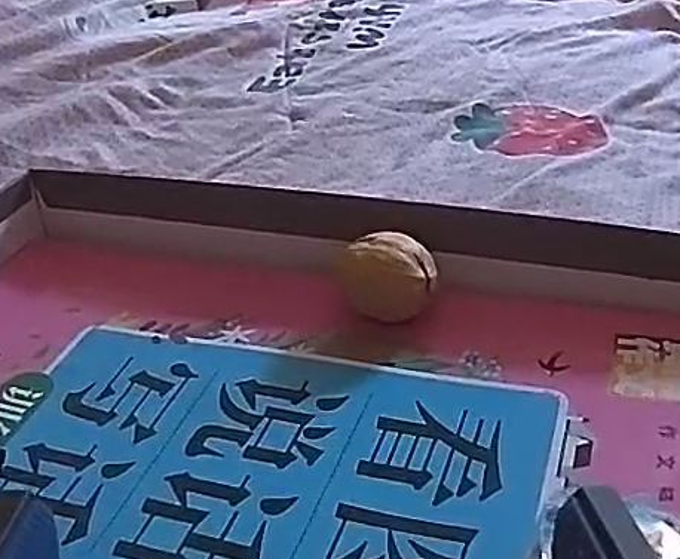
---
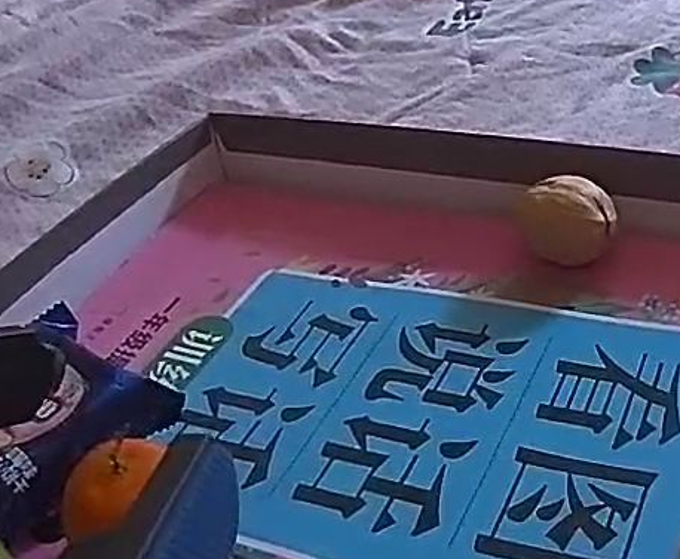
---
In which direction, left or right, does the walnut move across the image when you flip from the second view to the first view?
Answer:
left
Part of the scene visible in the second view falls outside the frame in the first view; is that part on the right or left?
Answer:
left
